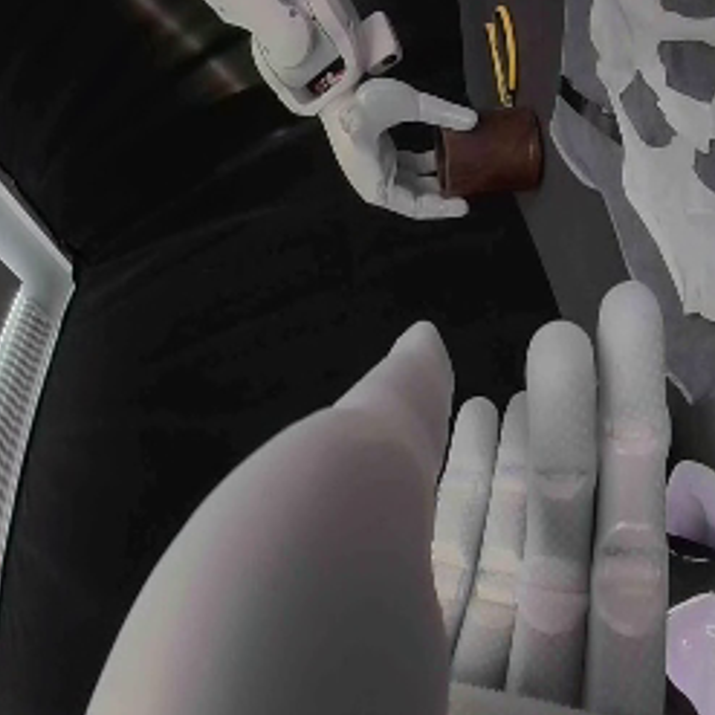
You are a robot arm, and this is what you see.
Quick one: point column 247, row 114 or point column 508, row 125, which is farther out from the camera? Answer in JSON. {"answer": "point column 247, row 114"}
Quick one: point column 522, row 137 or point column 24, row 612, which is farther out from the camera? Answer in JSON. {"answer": "point column 24, row 612"}
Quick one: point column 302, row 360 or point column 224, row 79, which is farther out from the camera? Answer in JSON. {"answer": "point column 224, row 79"}
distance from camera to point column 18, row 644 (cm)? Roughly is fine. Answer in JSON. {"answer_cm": 81}
